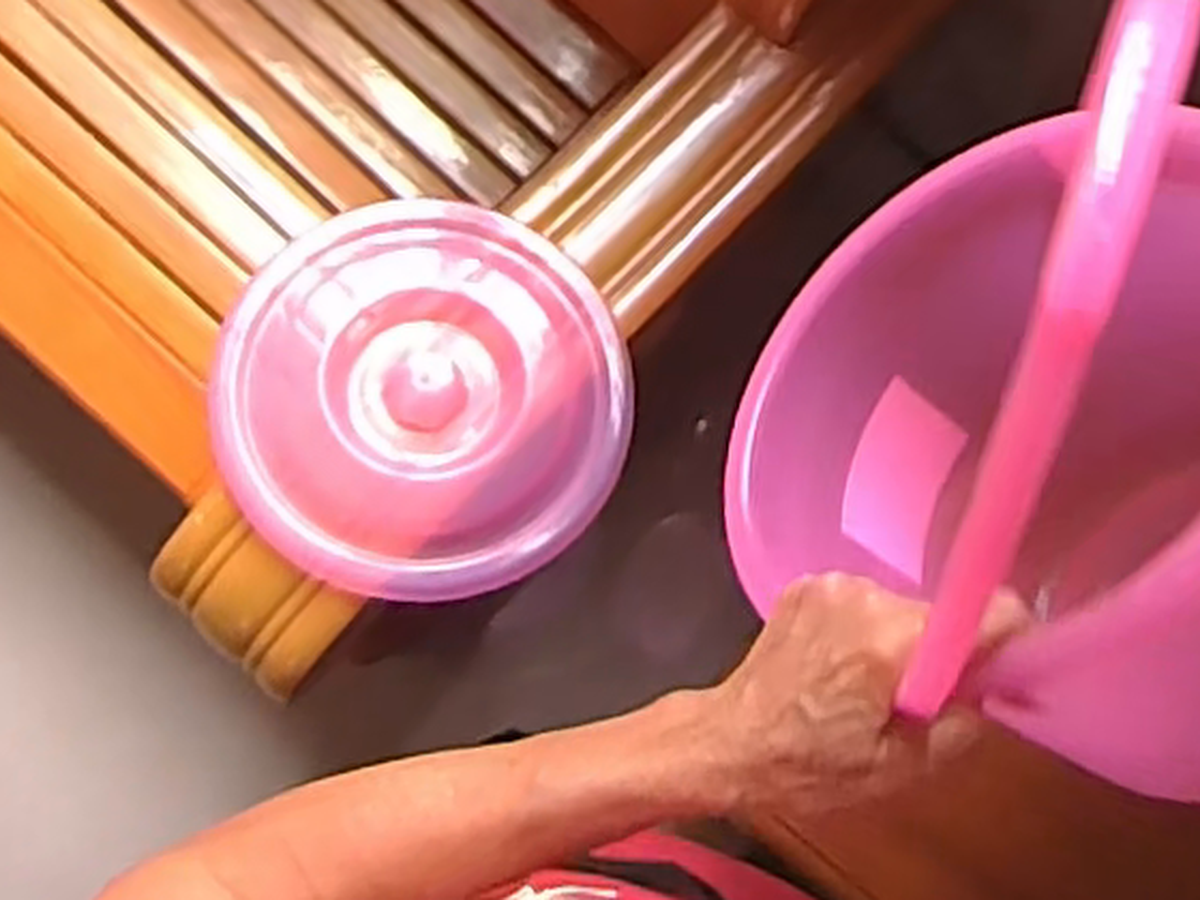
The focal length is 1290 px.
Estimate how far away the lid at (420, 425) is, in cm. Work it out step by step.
Opposite edges: (209, 398), (633, 398)
True size ≈ 26.3 cm
Size in the image = 633 − 209 = 424 px
Distance from the camera = focal length × true size ÷ size in the image = 1290 × 26.3 ÷ 424 = 80.0 cm
